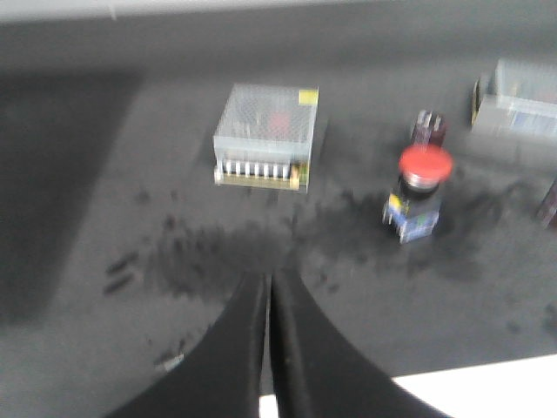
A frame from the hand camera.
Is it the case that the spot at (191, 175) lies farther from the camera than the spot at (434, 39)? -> no
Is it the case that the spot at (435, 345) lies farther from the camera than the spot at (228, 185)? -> no
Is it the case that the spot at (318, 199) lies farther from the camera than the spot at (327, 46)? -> no
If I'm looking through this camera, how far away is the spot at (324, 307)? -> approx. 32.9 cm
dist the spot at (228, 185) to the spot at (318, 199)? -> approx. 9.2 cm
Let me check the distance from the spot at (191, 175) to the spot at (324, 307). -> approx. 19.9 cm
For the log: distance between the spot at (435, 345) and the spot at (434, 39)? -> approx. 52.6 cm
